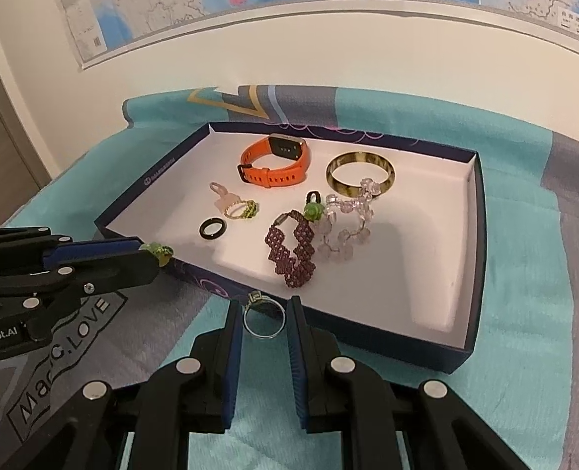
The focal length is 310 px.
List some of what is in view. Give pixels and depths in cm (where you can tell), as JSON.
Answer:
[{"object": "dark blue tray", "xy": [410, 345], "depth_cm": 13.4}, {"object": "thin silver ring", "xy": [263, 321]}]

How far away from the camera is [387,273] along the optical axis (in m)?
0.194

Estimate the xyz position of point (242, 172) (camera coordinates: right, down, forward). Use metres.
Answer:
(-0.043, -0.058, 0.279)

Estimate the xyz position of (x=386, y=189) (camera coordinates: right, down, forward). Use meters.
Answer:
(0.082, -0.038, 0.246)

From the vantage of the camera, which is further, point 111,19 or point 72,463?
point 111,19

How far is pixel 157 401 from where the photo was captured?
62 mm

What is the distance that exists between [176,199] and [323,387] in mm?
247

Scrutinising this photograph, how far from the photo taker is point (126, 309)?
0.663ft

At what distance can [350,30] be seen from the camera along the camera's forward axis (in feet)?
0.906

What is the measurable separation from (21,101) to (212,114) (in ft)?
3.825

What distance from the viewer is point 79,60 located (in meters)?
0.512

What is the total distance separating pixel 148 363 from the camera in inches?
6.69

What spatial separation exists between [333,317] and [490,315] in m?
0.107

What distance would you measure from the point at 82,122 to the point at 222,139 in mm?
676

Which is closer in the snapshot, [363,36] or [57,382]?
[57,382]

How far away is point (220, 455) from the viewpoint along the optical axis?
12.7 cm

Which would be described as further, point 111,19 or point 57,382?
point 111,19

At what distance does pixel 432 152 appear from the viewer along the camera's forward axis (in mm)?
247
